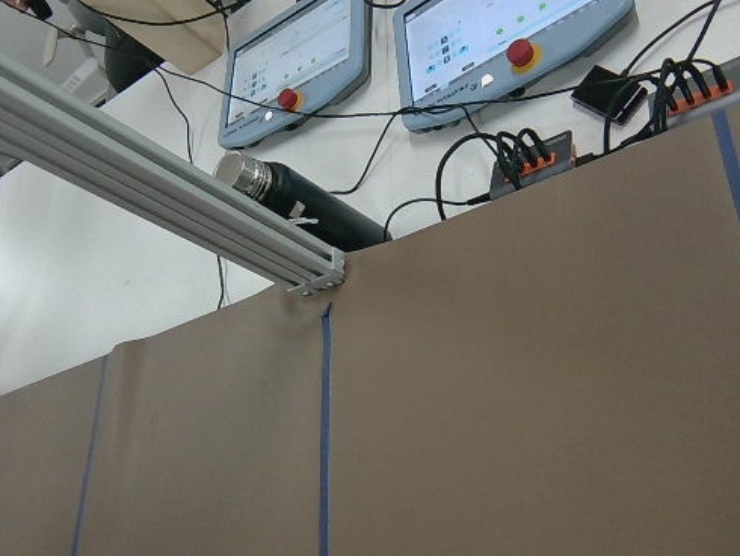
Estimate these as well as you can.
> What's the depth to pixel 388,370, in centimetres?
64.1
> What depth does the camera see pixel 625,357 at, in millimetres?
502
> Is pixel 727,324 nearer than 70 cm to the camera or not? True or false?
True
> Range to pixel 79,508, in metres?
0.873
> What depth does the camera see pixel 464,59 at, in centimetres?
83.3
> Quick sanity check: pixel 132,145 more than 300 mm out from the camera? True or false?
True
